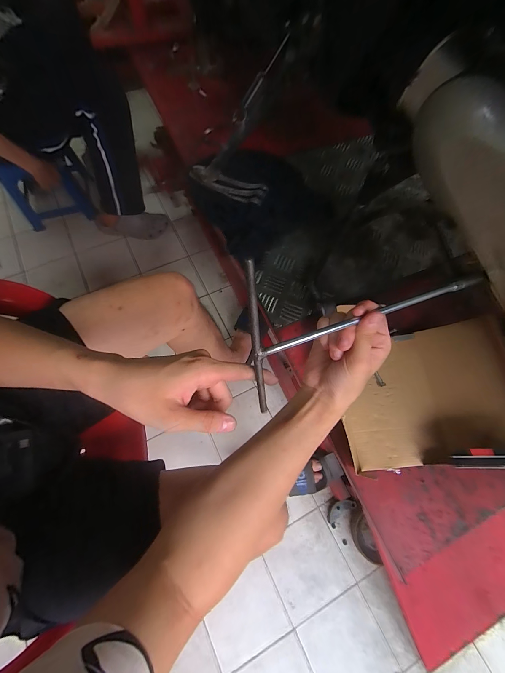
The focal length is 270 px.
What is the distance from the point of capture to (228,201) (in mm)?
535

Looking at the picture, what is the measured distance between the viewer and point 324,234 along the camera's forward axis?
56.0cm

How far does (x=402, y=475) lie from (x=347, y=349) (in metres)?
0.272

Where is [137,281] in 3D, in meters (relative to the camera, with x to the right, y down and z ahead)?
(-0.180, -0.085, 0.428)

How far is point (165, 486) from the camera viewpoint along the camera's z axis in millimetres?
343

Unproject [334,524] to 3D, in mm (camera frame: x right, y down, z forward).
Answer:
(229, 525, 764)

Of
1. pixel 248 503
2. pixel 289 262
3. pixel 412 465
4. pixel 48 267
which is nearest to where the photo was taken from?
pixel 248 503

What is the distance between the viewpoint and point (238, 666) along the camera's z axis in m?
0.647

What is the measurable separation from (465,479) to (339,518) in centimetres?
47.3

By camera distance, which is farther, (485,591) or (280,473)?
(485,591)

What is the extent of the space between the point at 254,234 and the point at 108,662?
55.2 cm

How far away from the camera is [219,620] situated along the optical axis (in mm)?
680

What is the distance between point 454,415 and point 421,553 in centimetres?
19.6

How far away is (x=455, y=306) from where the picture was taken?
0.461m

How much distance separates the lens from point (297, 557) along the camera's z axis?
0.730 m

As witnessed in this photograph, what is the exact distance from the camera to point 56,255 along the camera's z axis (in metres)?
1.067

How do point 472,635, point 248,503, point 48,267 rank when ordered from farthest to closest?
point 48,267 > point 472,635 > point 248,503

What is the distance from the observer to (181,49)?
73.2cm

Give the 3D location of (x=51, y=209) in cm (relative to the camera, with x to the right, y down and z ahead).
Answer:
(-79.8, -50.2, 108.2)

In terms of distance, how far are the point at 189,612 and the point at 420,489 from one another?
1.128 ft

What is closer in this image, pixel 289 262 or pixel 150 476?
pixel 150 476

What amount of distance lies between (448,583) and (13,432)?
976 mm

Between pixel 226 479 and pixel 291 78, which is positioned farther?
pixel 291 78
